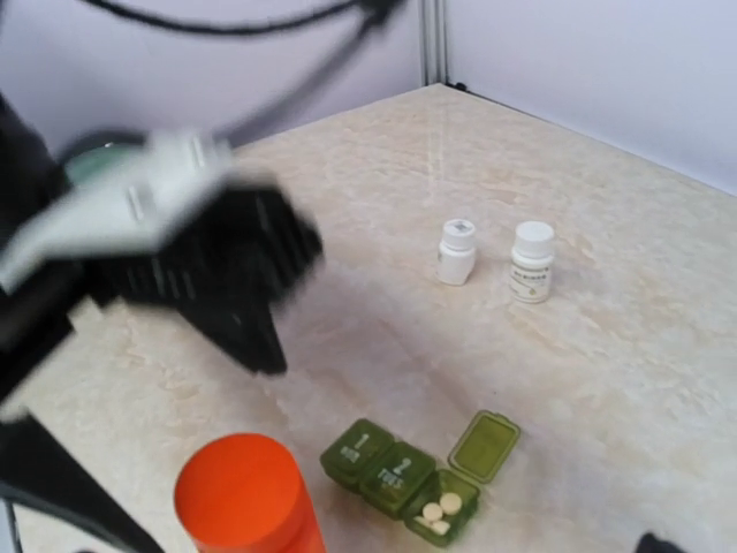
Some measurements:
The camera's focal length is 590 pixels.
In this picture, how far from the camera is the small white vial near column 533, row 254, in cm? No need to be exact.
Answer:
43 centimeters.
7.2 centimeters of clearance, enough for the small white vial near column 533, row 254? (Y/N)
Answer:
Y.
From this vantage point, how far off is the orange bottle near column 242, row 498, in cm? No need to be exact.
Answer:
21 centimeters.
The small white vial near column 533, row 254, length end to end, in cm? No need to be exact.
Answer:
6 centimeters.
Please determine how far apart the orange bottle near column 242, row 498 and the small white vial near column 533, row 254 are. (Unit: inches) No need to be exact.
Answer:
12 inches.
